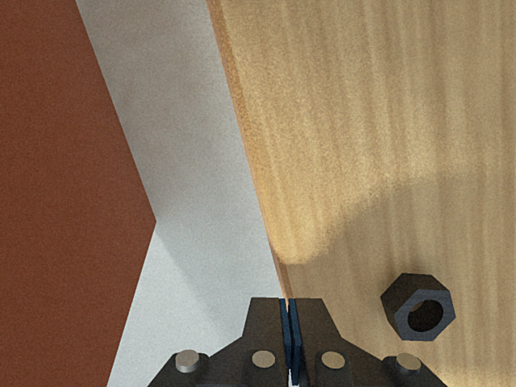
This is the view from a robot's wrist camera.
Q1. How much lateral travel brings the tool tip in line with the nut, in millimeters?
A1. right by 49 mm

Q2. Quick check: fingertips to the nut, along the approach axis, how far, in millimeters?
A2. 22 mm

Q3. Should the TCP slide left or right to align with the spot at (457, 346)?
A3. right

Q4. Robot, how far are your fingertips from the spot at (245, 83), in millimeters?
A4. 64 mm

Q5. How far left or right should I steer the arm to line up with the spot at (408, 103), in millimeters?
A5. right by 36 mm

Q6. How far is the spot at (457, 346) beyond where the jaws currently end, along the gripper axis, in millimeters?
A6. 28 mm

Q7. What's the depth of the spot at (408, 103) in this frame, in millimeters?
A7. 107 mm

